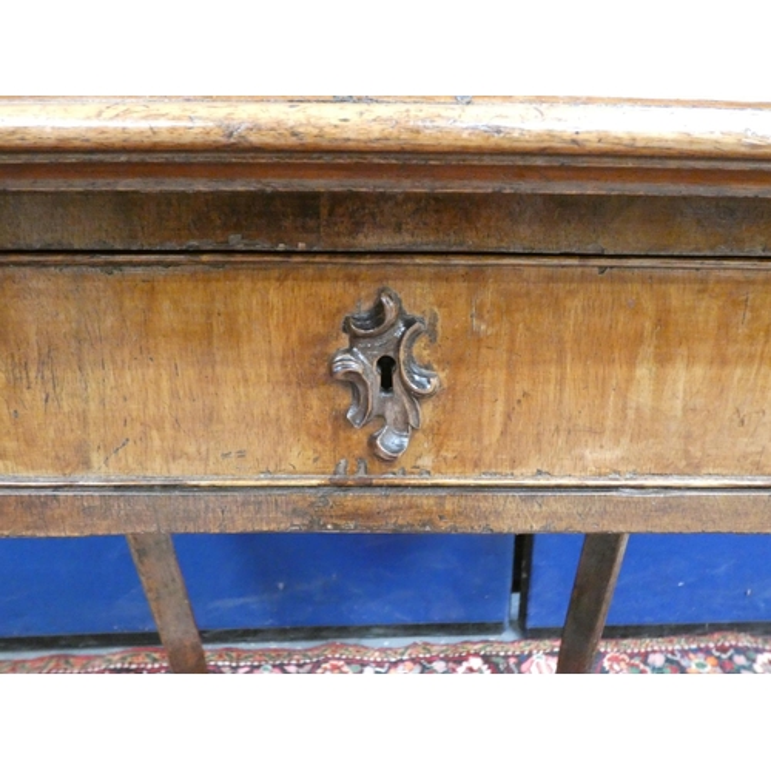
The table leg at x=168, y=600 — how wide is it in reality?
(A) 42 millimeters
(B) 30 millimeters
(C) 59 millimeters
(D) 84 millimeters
B
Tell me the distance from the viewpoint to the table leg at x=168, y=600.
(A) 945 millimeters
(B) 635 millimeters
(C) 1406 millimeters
A
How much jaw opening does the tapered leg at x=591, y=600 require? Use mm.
30 millimeters.
